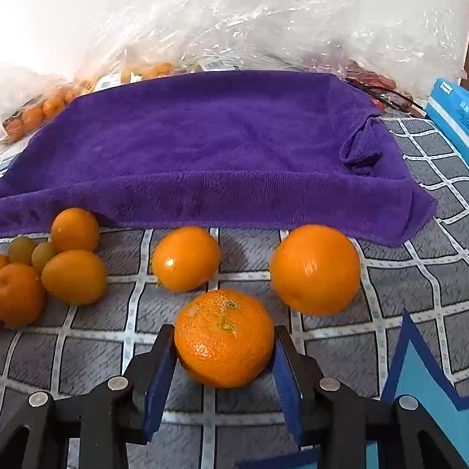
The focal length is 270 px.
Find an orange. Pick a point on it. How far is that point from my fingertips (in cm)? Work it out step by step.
Where the fingertips would meet: at (226, 338), depth ~ 12.9 cm
Orange: at (315, 267), depth ~ 10.8 cm
Ahead = object depth - fingertip depth = 10.8 - 12.9 = -2.1 cm
Right of the fingertips ~ 3.7 cm
Down from the fingertips ~ -3.5 cm
Total distance = sqrt(ahead**2 + right**2 + down**2) = sqrt((-2.1)**2 + 3.7**2 + (-3.5)**2) = 5.5 cm
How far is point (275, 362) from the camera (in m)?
0.099
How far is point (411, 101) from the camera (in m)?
0.246
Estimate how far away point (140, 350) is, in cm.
12.6
